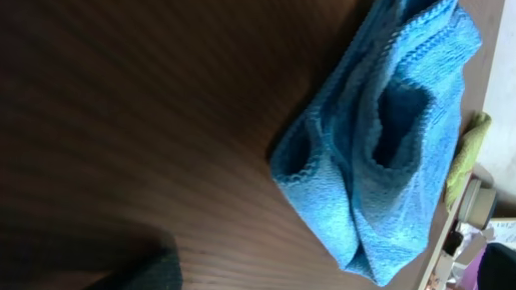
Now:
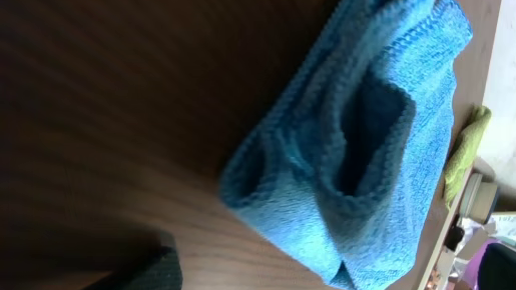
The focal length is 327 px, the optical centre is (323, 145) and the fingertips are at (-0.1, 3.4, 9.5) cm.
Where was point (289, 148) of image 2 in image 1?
[325, 136]
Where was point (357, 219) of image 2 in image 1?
[393, 188]
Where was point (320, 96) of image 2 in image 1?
[359, 90]
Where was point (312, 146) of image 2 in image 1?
[343, 136]
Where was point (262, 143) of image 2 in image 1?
[306, 130]
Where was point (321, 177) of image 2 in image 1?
[365, 153]
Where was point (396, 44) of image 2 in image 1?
[418, 49]
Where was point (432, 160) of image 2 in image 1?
[441, 155]
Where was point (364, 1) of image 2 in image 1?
[394, 13]
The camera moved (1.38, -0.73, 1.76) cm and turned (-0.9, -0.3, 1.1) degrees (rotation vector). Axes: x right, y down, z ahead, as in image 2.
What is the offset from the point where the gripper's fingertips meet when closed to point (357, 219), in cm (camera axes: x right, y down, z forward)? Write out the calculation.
Match in image 1: (393, 188)
Lens distortion: small
Corrected for the turn = (393, 188) rotated by (0.9, 0.3, -1.1) degrees = (395, 181)
Parallax in x = 395 - 357 = 38 px
Pixels from centre = 395 - 323 = 72 px
Depth = (focal length * move right - pixels from centre * move ahead) / parallax = (327 * 1.38 - 72 * 1.76) / 38 = (451.26 - 126.72) / 38 = 324.54 / 38 = 8.5 cm
Right of the camera = (x - centre x) * depth / focal length = (357 - 323) * 8.5 / 327 = 0.9 cm
Down from the camera = (y - centre y) * depth / focal length = (219 - 145) * 8.5 / 327 = 1.9 cm
Offset = (right, down, depth) - fingertips = (0.9, 1.9, 8.5) - (-0.1, 3.4, 9.5) = (1.0, -1.5, -1.0) cm
Would closing now pinch that exact spot? maybe
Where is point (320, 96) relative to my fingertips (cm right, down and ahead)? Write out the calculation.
Match in image 1: (359, 90)
Lens distortion: small
Corrected for the turn = (359, 90) rotated by (0.9, 0.3, -1.1) degrees = (360, 84)
Parallax in x = 360 - 320 = 40 px
Pixels from centre = 360 - 323 = 37 px
Depth = (focal length * move right - pixels from centre * move ahead) / parallax = (327 * 1.38 - 37 * 1.76) / 40 = (451.26 - 65.12) / 40 = 386.14 / 40 = 9.7 cm
Right of the camera = (x - centre x) * depth / focal length = (320 - 323) * 9.7 / 327 = -0.1 cm
Down from the camera = (y - centre y) * depth / focal length = (96 - 145) * 9.7 / 327 = -1.5 cm
Offset = (right, down, depth) - fingertips = (-0.1, -1.5, 9.7) - (-0.1, 3.4, 9.5) = (0.0, -4.9, 0.2) cm
Would closing now pinch that exact spot? no
